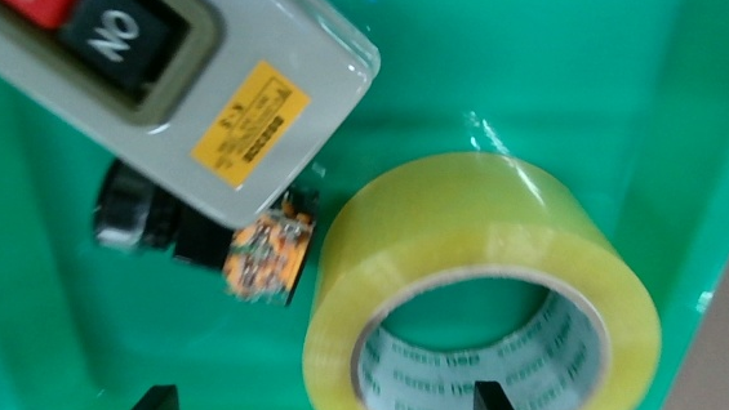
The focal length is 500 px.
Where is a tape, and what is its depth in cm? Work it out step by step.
Pixel: (452, 218)
Endpoints: (304, 361), (629, 268)
Apparent span = √((629 − 304)² + (361 − 268)²) = 338 px
Physical span ≈ 9.8 cm
Depth = focal length × physical span / apparent span = 500 × 9.8 / 338 = 14.5 cm
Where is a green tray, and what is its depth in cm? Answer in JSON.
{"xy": [578, 31], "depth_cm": 15.2}
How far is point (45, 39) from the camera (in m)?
0.104
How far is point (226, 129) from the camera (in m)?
0.114
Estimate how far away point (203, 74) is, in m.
0.108
